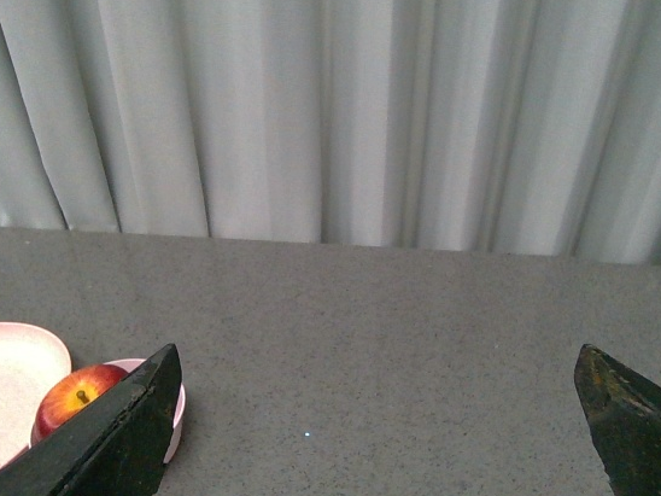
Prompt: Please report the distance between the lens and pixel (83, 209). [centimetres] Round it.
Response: 73 centimetres

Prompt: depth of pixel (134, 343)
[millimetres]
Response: 536 millimetres

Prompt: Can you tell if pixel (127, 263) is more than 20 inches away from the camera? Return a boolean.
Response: true

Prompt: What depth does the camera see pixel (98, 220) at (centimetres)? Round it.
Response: 75 centimetres

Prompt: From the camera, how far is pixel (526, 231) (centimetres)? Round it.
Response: 73 centimetres

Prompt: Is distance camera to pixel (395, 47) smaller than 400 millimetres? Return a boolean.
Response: false

